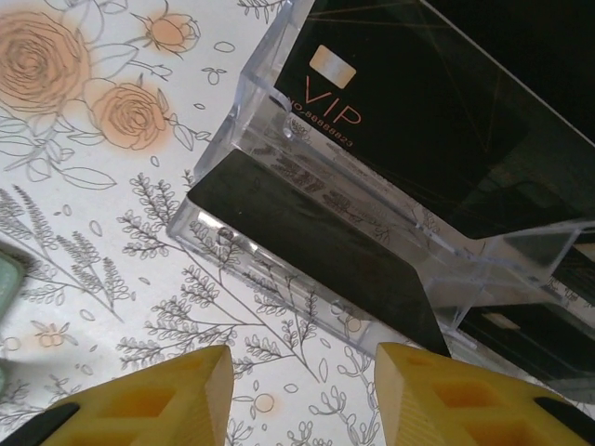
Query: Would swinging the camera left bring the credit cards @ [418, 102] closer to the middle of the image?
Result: No
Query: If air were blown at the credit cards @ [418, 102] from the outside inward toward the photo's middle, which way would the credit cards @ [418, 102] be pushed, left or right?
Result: Left
